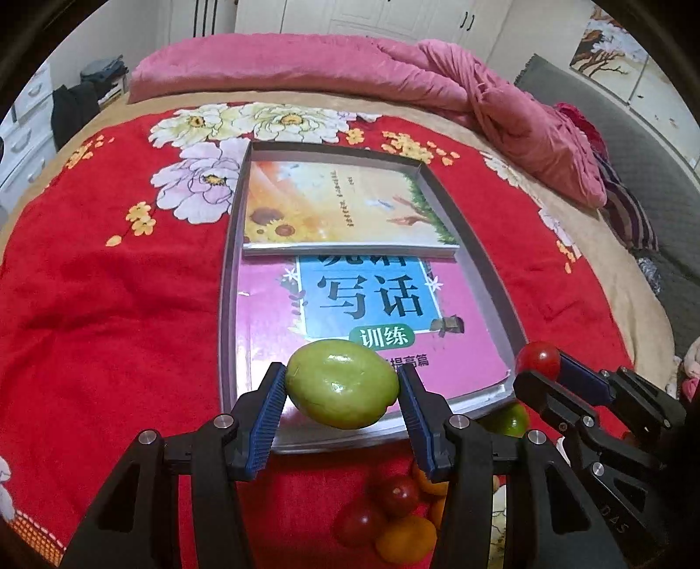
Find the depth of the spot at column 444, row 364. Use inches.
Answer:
7.7
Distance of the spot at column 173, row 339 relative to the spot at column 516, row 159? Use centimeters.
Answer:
77.7
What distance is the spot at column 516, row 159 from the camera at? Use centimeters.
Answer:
52.5
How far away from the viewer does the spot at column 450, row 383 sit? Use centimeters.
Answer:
18.7
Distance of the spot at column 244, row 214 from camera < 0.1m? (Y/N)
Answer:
N.
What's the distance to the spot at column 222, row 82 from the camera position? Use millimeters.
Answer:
415
